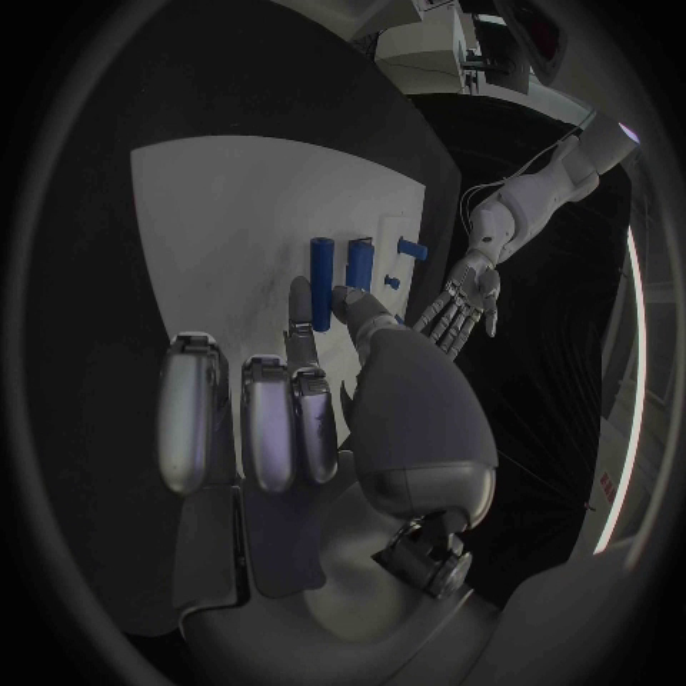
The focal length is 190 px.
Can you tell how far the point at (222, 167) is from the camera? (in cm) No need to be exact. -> 9 centimeters
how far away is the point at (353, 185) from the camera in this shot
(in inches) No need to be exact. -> 7 inches
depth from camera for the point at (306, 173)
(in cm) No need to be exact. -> 14 centimeters
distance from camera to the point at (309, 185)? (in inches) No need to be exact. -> 6 inches
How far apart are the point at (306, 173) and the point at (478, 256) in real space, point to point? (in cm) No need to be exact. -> 37 centimeters
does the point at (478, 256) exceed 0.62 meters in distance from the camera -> no
